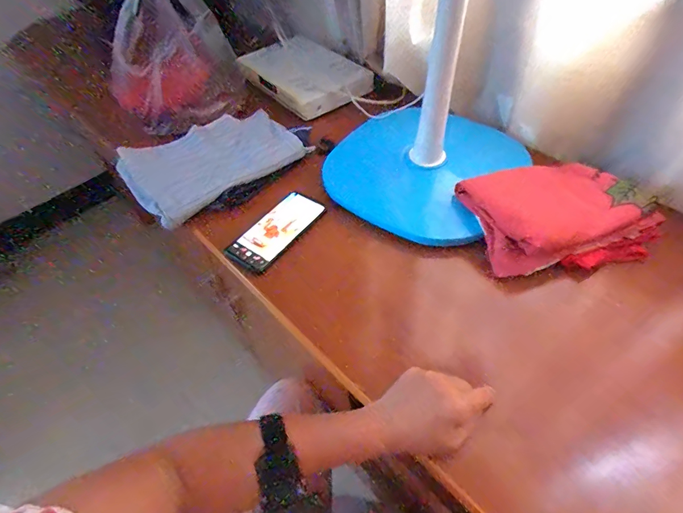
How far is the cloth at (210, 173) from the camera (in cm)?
69.1
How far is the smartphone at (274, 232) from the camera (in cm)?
59.2
